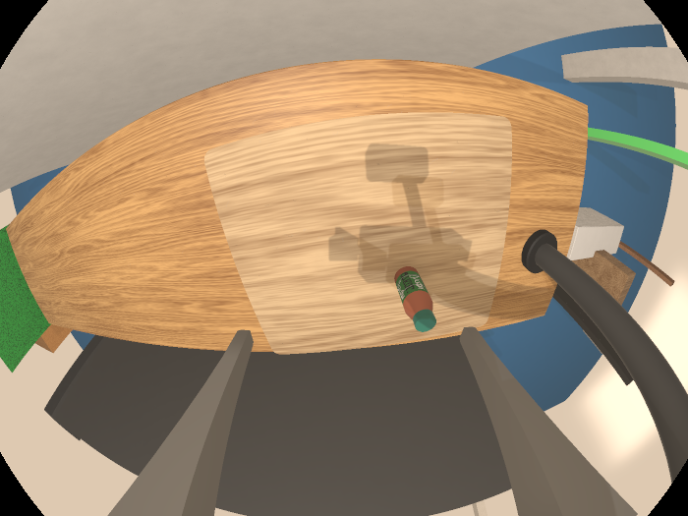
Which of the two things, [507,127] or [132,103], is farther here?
[132,103]

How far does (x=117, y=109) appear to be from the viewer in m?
0.450

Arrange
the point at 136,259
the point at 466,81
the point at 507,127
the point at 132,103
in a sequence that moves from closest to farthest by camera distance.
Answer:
the point at 466,81, the point at 507,127, the point at 136,259, the point at 132,103

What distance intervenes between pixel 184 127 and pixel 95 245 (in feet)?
1.252

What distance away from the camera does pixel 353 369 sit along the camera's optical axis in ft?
2.699

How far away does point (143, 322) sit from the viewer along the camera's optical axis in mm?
466

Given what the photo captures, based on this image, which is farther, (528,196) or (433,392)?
(433,392)

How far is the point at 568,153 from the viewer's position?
293 millimetres

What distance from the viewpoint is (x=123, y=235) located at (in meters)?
0.356

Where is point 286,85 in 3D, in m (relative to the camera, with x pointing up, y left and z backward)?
(0.231, 0.077, -0.266)

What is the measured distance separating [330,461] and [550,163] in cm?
86.8

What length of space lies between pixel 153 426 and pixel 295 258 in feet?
2.908

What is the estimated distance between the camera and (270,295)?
42.1cm

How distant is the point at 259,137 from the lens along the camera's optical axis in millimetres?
298

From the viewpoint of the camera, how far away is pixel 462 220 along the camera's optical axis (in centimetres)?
36.0

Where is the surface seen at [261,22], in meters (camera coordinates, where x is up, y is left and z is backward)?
(0.468, 0.163, -0.308)

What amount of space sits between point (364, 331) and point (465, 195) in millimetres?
310
